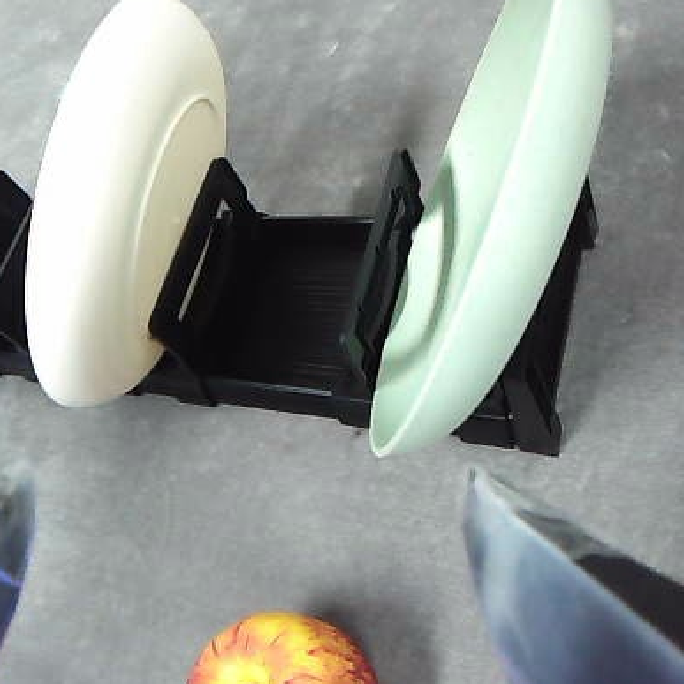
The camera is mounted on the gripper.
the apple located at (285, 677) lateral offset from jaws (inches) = 0.5 right
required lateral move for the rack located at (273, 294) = right
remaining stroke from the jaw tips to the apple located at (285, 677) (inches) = 4.1
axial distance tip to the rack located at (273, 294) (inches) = 12.2
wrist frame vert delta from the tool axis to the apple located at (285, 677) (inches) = 5.5 down
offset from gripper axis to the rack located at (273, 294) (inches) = 0.5 right and 2.6 down
